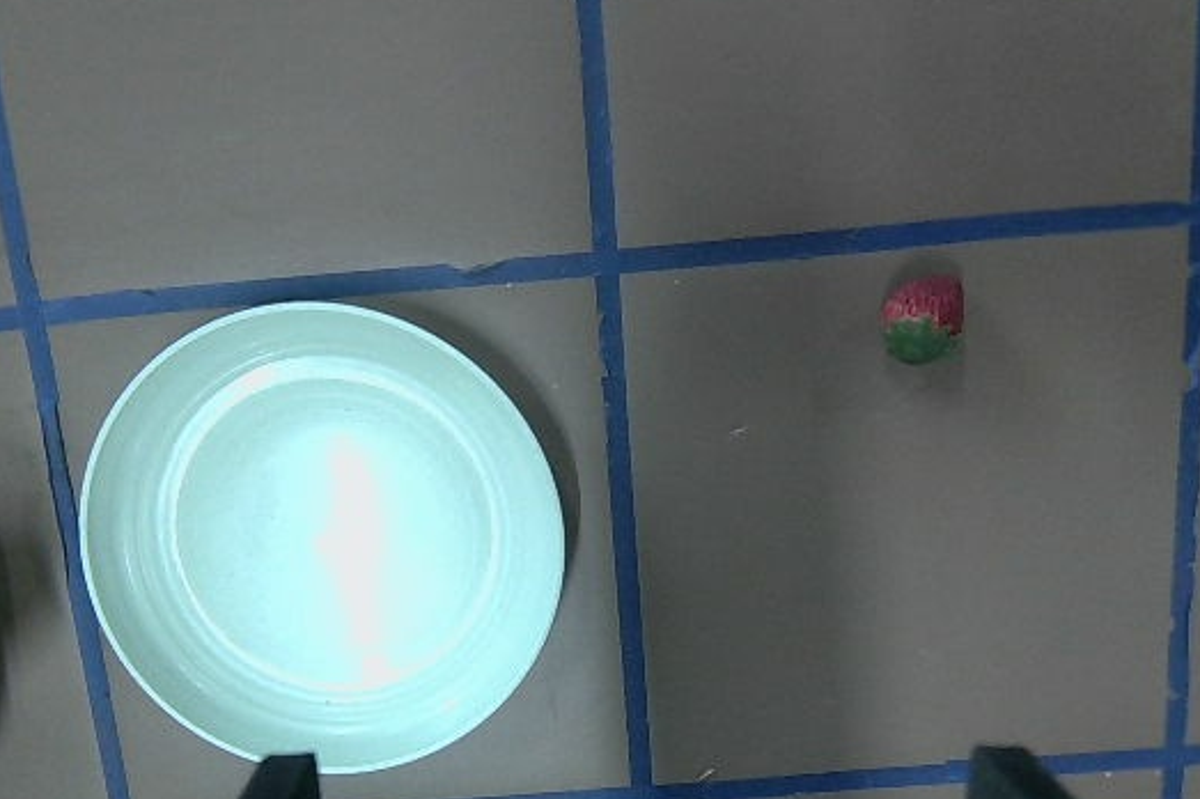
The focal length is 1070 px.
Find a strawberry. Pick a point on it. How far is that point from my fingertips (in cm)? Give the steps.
Where the fingertips would meet: at (642, 773), depth ≈ 15.9 cm
Strawberry: at (921, 311), depth ≈ 41.4 cm
Ahead = object depth - fingertip depth = 41.4 - 15.9 = 25.5 cm
Right of the fingertips ≈ 12.6 cm
Down from the fingertips ≈ -11.6 cm
Total distance = sqrt(ahead^2 + right^2 + down^2) = sqrt(25.5^2 + 12.6^2 + (-11.6)^2) = 30.7 cm
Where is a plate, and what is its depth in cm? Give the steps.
Pixel: (324, 552)
Opposite edges: (81, 538), (563, 538)
Span in the image = 563 - 81 = 482 px
Actual span ≈ 19.7 cm
Distance = focal length * actual span / span in the image = 1070 * 19.7 / 482 = 43.7 cm
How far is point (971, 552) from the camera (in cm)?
46.0
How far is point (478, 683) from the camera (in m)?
0.458
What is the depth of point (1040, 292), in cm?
43.5
